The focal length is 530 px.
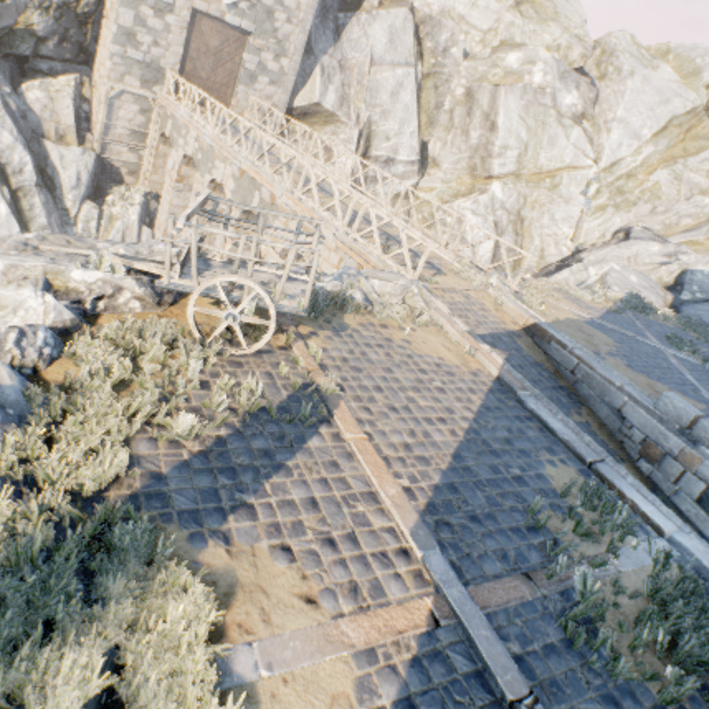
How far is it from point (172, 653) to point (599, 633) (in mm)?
4102

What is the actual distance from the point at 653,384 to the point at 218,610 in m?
12.3

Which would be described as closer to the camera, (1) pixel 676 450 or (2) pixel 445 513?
(2) pixel 445 513

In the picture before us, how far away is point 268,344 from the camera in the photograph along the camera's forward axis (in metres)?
8.10

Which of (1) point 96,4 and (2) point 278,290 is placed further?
(1) point 96,4

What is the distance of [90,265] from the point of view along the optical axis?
6848mm

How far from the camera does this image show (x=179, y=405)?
6193 mm

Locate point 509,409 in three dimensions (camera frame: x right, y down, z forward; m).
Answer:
(2.65, 0.89, 9.20)

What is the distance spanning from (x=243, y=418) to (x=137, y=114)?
73.7 ft

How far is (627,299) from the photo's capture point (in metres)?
20.2

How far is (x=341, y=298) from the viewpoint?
1011 cm

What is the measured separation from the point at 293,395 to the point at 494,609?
342 centimetres

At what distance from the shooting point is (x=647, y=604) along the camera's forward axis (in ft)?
20.7

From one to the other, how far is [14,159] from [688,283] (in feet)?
95.0

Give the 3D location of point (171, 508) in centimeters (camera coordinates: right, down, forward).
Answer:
(-169, 139, 499)

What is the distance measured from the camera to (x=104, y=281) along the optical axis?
701cm

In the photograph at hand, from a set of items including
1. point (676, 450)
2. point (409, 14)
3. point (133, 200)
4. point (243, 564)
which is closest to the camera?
point (243, 564)

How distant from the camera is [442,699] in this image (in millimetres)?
4449

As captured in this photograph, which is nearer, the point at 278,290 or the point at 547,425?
the point at 278,290

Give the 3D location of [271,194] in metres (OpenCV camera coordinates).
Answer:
(-2.68, -5.24, 16.68)

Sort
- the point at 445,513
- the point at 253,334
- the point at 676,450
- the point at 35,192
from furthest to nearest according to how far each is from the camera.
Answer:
the point at 35,192 → the point at 676,450 → the point at 253,334 → the point at 445,513

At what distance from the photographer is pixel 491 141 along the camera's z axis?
29.1 metres

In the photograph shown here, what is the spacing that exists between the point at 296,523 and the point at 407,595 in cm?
123
